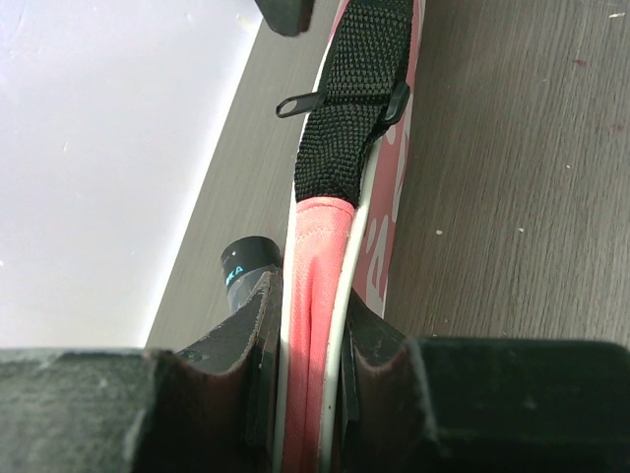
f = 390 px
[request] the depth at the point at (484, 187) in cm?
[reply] From the viewpoint of this photo, the point at (484, 187) is 28.9 centimetres away.
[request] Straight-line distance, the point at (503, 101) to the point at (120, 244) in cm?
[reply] The direct distance between the point at (503, 101) and the point at (120, 244) works out to 60.6 centimetres.
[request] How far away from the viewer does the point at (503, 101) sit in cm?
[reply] The distance between the lens and the point at (503, 101) is 30.1 centimetres.
